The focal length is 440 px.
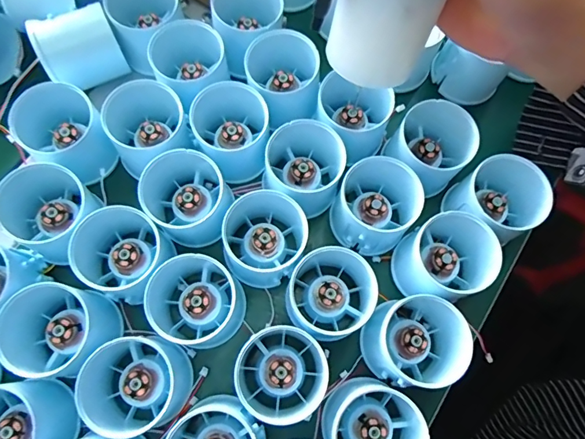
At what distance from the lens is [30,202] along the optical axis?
0.295m

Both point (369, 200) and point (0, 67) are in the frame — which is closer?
point (369, 200)

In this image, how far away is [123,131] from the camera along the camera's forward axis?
31.5cm

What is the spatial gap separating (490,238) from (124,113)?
0.855ft

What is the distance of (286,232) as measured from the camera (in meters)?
0.313

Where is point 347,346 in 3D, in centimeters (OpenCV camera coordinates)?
(3.7, 8.5, 29.1)

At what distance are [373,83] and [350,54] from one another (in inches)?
0.85

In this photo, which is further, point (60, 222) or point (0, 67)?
point (0, 67)

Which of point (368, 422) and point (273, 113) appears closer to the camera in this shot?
point (368, 422)

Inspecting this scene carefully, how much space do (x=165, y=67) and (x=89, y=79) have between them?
55mm

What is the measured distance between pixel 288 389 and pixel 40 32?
0.935 ft

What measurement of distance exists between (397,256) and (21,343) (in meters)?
0.244

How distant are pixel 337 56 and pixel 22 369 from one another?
0.248 metres

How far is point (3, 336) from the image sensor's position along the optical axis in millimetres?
243

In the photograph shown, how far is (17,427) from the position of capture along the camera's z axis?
0.245 m

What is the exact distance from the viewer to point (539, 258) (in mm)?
936

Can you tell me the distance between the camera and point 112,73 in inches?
12.84

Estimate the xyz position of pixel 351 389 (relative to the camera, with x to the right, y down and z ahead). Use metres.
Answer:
(0.038, 0.109, 0.281)

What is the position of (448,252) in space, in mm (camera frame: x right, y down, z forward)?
(100, 21, 282)

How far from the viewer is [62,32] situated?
0.977 feet

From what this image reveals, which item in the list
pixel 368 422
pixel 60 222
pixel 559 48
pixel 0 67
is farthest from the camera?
pixel 0 67

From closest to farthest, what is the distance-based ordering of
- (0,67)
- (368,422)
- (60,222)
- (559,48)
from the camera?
1. (559,48)
2. (368,422)
3. (60,222)
4. (0,67)

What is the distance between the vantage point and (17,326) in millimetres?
259
